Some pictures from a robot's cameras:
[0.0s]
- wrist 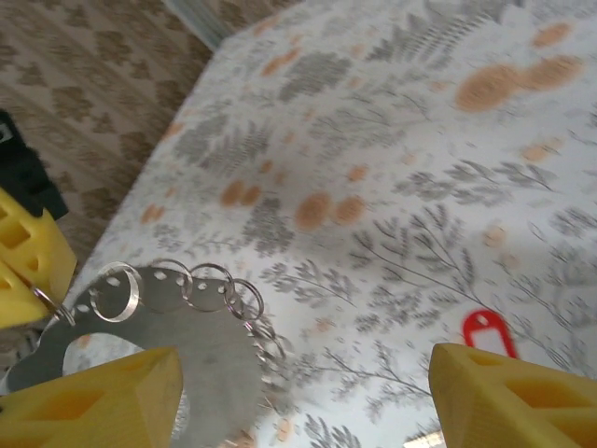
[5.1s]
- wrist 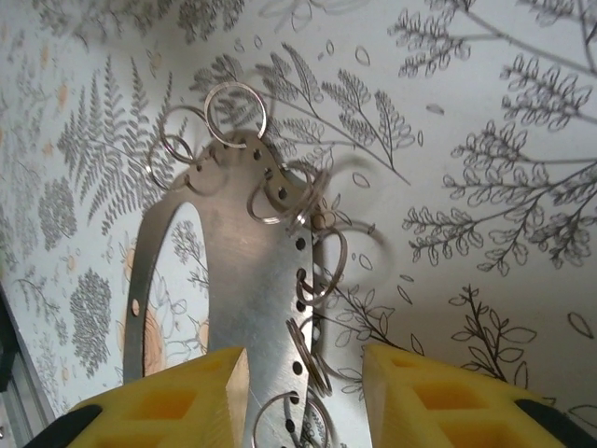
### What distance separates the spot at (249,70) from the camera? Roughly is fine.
137 millimetres

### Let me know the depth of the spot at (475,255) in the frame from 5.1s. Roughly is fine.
86 millimetres

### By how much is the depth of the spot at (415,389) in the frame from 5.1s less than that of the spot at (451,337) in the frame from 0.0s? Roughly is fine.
140 millimetres

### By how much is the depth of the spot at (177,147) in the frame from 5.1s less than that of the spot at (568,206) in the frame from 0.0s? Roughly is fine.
39 millimetres

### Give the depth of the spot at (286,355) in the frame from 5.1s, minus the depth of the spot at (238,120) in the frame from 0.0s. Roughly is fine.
-422 millimetres

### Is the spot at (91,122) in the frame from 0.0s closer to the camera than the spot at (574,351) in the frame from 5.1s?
No

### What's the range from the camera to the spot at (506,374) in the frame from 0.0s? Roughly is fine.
72 millimetres

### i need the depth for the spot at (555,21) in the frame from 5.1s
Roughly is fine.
78 millimetres

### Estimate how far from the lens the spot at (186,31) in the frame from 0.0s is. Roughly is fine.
819 millimetres

